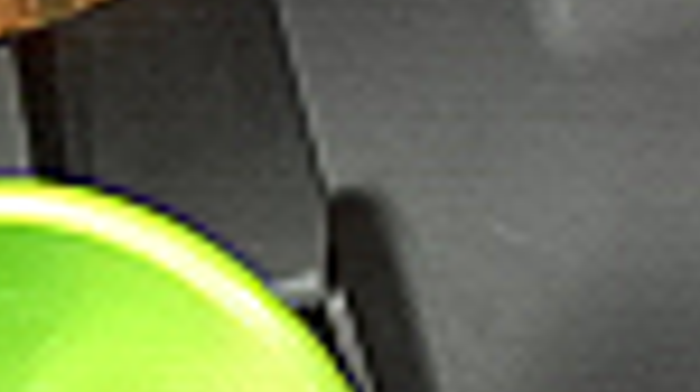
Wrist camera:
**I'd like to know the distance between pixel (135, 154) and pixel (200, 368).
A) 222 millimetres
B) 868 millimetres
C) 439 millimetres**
C

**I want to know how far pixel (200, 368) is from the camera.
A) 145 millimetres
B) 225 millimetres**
A

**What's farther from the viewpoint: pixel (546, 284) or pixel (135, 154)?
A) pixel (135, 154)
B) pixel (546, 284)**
A

